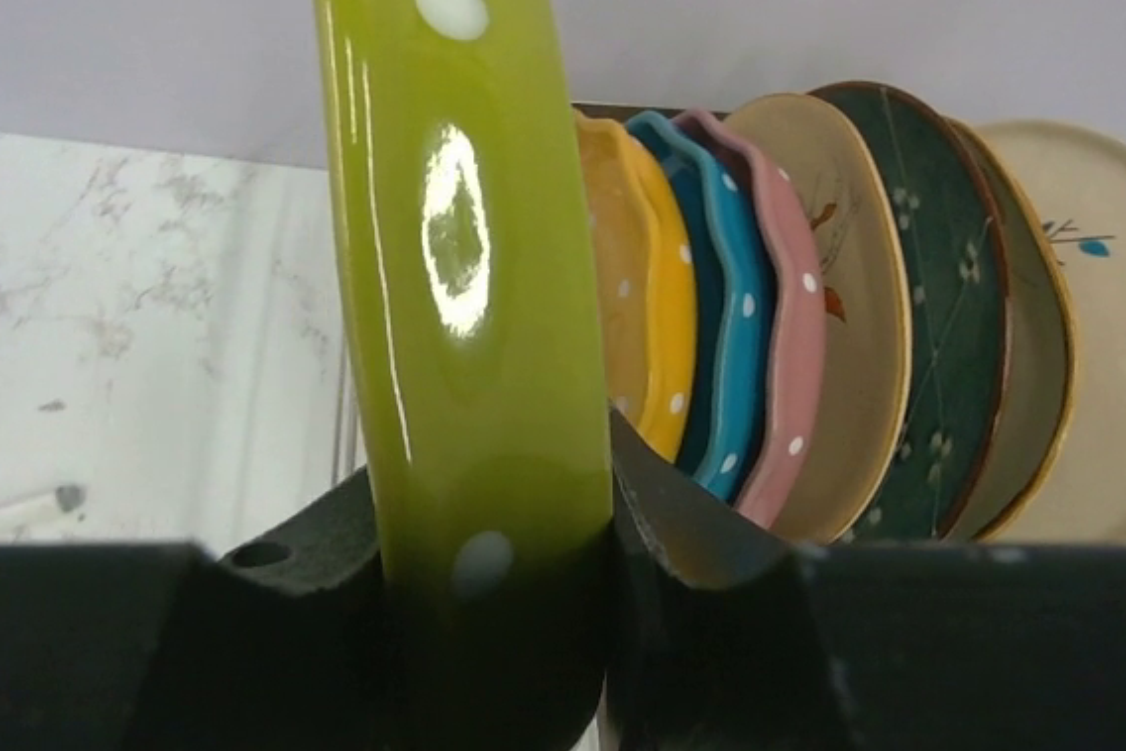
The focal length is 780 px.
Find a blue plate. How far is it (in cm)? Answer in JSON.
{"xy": [728, 254], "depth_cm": 24.6}
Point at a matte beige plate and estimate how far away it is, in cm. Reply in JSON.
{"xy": [803, 133], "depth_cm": 30.0}
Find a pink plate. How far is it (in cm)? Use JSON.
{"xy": [795, 373], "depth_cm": 24.3}
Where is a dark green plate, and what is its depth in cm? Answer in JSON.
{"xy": [936, 185], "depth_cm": 26.6}
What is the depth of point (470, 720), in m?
0.082
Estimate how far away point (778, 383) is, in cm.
24.0
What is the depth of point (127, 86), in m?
0.433
